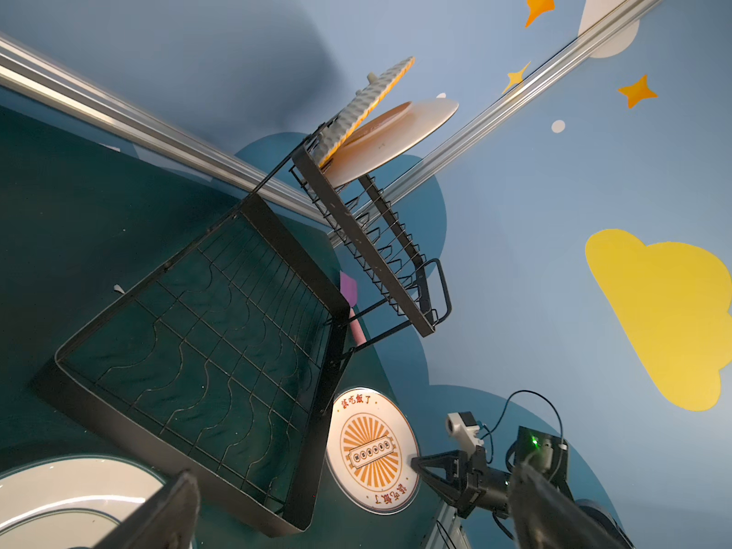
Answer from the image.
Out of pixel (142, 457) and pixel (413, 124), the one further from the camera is pixel (413, 124).
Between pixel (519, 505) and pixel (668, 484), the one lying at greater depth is pixel (668, 484).
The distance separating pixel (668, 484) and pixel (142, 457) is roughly 887 millimeters.
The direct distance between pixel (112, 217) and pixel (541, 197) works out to 800 millimeters.
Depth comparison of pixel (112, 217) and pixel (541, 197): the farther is pixel (541, 197).
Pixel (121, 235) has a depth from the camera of 367 millimeters.
